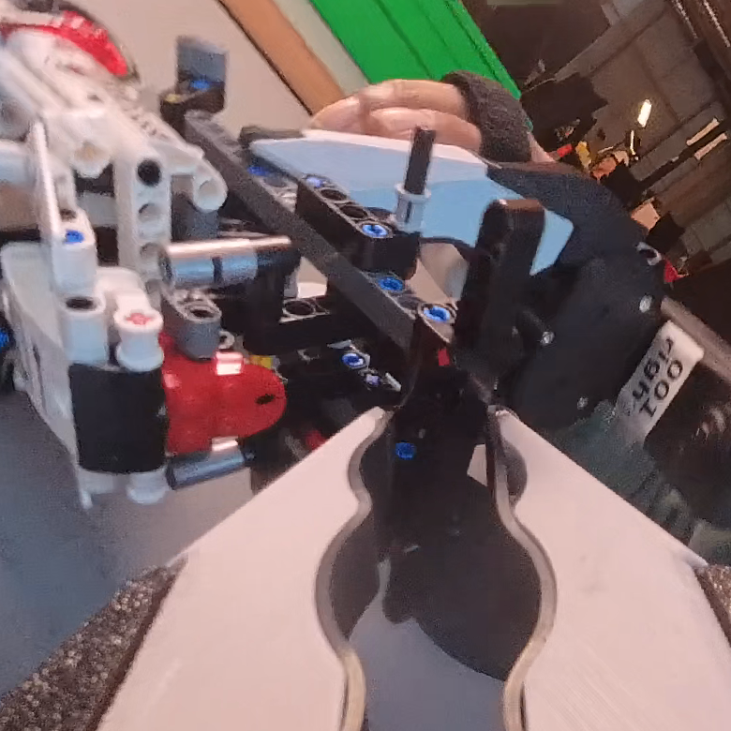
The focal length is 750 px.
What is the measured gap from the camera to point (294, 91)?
68.3 centimetres

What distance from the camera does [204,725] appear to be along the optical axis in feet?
0.236

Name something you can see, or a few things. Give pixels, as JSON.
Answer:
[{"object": "truck", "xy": [102, 224]}]

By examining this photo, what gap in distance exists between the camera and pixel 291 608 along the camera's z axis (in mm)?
87

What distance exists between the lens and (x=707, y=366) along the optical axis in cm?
24.5

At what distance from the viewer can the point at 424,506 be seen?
151 millimetres

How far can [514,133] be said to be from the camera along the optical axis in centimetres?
28.0

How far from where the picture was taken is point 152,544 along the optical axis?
0.812 feet
